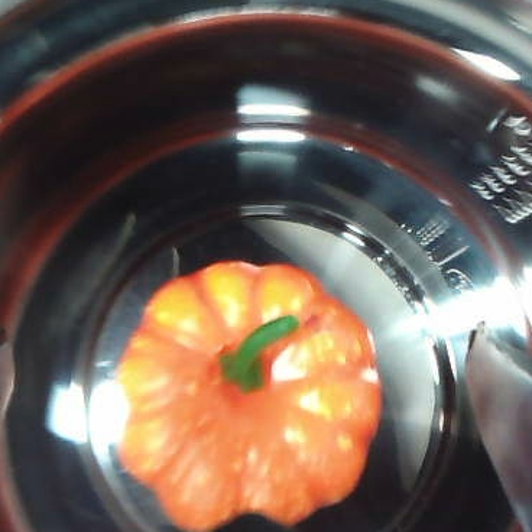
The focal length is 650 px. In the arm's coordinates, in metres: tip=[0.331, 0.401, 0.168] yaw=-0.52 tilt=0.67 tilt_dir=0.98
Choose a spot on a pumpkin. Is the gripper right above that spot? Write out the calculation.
Pumpkin: pixel (249, 393)
Spot straight below the gripper: (235, 357)
Gap right in the picture: about 0.004 m
Gap up in the picture: about -0.008 m
Picture right, in the arm's axes = (cos(yaw), sin(yaw)) = (cos(-0.52), sin(-0.52)) = (0.868, -0.497)
Picture up, in the arm's axes = (-sin(yaw), cos(yaw)) = (0.497, 0.868)
Move = gap right * picture right + gap up * picture up = 0.004 * (0.868, -0.497) + (-0.008) * (0.497, 0.868) = (-0.001, -0.009) m
Target = tip + move = (0.331, 0.401) + (-0.001, -0.009) = (0.330, 0.392) m
Length of the move = sqrt((-0.001)^2 + (-0.009)^2) = 0.009 m
Lined up (within 0.02 m)? 0.009 < 0.02, so yes
